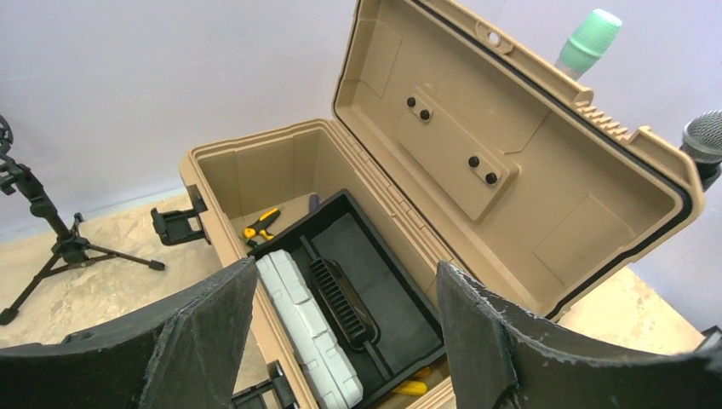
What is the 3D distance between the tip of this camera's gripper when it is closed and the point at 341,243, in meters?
0.439

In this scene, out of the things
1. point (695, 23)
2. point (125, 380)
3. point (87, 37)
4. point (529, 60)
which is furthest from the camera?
point (695, 23)

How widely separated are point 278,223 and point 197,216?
0.642 ft

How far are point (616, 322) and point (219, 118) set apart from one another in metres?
0.807

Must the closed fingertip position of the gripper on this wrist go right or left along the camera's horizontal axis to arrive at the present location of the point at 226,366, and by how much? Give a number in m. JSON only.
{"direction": "left", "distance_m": 0.036}

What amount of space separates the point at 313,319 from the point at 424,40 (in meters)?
0.360

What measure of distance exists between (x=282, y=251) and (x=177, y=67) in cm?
32.9

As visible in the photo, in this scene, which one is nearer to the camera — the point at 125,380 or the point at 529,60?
the point at 125,380

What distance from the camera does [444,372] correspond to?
48.5 cm

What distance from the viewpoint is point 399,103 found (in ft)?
1.714

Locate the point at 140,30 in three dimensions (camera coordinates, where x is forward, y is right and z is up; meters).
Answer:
(0.477, -0.299, 0.234)

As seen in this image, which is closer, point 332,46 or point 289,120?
point 332,46

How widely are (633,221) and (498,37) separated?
0.671 feet

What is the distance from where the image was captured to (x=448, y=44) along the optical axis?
0.424m

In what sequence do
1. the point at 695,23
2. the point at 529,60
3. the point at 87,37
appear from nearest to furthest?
the point at 529,60 < the point at 87,37 < the point at 695,23

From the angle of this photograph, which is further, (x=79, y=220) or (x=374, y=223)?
(x=79, y=220)

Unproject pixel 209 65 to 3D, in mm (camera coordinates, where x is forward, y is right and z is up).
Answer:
(563, -243, 221)

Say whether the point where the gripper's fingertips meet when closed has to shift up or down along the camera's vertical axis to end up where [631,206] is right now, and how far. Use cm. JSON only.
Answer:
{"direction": "up", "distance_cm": 2.5}

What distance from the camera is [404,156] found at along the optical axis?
1.758 feet

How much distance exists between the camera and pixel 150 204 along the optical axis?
2.139 ft

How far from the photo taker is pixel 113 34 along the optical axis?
465mm

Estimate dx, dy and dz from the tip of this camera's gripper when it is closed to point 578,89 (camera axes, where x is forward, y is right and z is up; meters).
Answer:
(0.149, 0.181, 0.121)

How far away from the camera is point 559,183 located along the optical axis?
0.369 meters

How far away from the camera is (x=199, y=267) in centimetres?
59.1

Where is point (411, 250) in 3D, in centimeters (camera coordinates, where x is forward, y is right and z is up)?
(49.5, 6.1, -5.7)

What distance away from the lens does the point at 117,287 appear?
547 mm

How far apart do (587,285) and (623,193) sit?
8.7 cm
